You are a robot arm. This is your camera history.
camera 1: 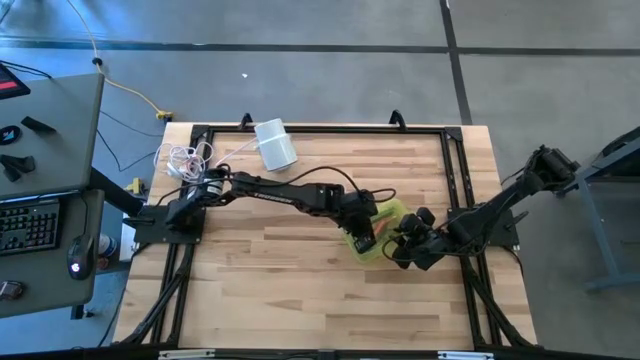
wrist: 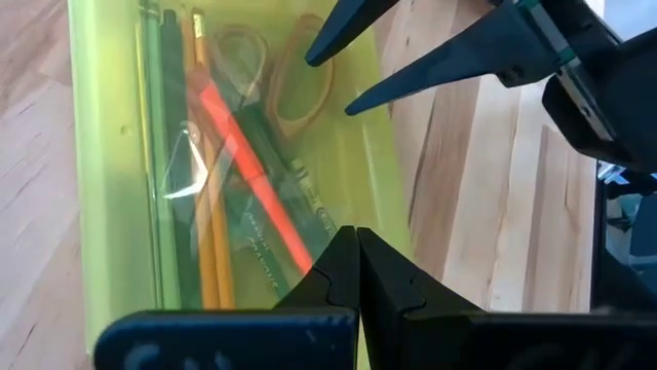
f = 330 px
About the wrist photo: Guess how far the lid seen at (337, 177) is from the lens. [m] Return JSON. {"answer_m": 0.204}
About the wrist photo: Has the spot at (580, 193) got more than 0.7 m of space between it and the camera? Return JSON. {"answer": false}
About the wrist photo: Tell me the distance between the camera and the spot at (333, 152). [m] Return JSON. {"answer_m": 0.206}
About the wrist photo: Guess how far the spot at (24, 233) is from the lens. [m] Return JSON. {"answer_m": 0.143}
